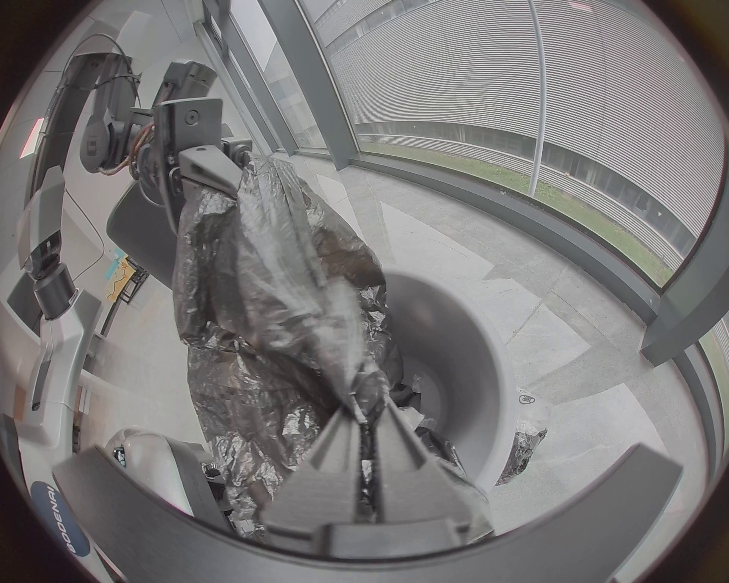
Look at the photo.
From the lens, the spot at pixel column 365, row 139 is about 81.4 centimetres away.
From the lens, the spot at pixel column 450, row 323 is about 15.2 centimetres away.
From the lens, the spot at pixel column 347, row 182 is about 84.2 centimetres away.
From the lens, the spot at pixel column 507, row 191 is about 43.0 centimetres away.
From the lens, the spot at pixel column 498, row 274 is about 36.3 centimetres away.
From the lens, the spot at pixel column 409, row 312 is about 19.0 centimetres away.
